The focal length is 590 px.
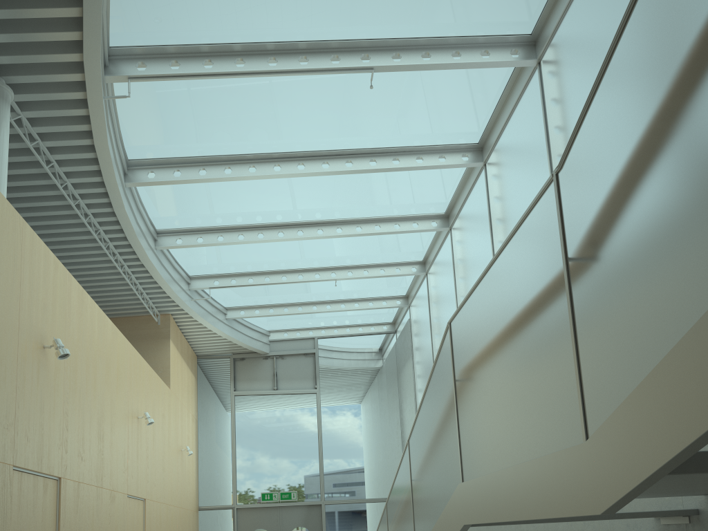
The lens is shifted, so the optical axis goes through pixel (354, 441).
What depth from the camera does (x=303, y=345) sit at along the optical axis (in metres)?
14.0

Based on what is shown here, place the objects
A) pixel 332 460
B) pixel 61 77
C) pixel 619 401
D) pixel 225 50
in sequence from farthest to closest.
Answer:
pixel 332 460 → pixel 225 50 → pixel 61 77 → pixel 619 401

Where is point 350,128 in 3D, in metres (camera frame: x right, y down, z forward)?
(-0.04, -3.65, 6.87)

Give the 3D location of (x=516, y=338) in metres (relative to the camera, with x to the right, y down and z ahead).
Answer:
(0.71, -0.45, 2.57)

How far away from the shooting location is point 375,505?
13.5 meters

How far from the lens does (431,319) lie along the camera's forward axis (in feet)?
34.9

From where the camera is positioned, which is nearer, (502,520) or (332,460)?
(502,520)

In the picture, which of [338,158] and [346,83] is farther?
[338,158]

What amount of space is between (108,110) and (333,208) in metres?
3.48

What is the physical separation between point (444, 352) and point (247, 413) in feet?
33.7

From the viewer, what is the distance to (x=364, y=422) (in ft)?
45.4

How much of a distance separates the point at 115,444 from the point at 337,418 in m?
7.10

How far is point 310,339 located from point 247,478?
362 cm

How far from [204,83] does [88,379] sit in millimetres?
3252

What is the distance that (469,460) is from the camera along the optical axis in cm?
334

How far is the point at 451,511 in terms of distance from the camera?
370 cm

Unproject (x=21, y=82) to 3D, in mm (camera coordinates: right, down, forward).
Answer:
(-2820, -3039, 4976)

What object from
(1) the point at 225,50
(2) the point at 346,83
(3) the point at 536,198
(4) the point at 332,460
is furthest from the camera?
(4) the point at 332,460

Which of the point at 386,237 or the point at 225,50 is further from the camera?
the point at 386,237

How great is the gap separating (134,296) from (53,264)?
4.46 metres

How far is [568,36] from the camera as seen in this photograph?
5239 mm

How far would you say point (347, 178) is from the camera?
788 centimetres

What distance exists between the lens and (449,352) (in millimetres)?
3669
